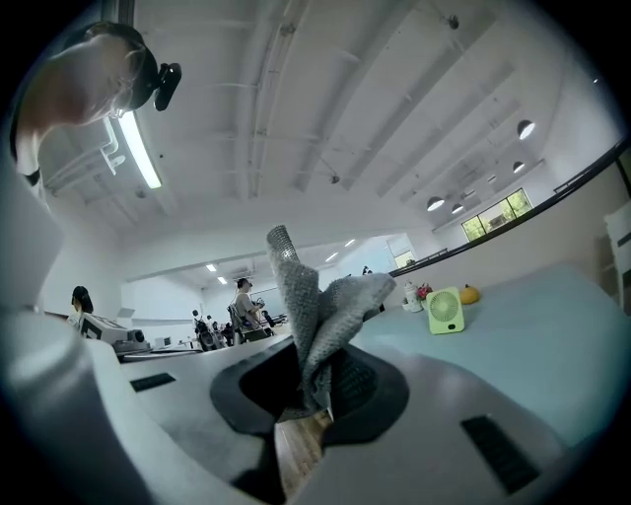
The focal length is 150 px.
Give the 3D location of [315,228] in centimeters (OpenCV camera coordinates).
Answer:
(-2.4, -62.7, 321.6)

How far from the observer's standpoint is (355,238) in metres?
3.657

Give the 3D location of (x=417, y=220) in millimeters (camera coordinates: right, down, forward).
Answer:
(3894, -1404, 4979)

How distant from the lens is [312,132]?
2.154m

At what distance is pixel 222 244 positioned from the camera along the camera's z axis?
7.865 ft

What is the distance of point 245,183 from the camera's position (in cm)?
239.8

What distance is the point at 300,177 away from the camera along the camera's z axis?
308.4cm

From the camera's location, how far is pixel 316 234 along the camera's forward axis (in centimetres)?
319.5

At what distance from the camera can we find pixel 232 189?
260.4 cm

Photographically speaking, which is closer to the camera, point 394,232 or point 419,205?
point 394,232

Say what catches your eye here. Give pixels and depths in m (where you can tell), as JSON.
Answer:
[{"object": "grey cloth", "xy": [311, 317]}, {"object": "fan", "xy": [444, 311], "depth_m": 0.426}]

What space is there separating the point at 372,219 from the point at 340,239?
1328 mm

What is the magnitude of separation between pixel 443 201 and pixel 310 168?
3.318m

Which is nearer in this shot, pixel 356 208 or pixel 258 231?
pixel 258 231

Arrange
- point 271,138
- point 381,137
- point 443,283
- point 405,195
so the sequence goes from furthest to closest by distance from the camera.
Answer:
1. point 405,195
2. point 381,137
3. point 271,138
4. point 443,283

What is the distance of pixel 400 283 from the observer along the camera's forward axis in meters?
1.022

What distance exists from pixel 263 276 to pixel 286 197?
4.088m

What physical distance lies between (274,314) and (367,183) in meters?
4.912
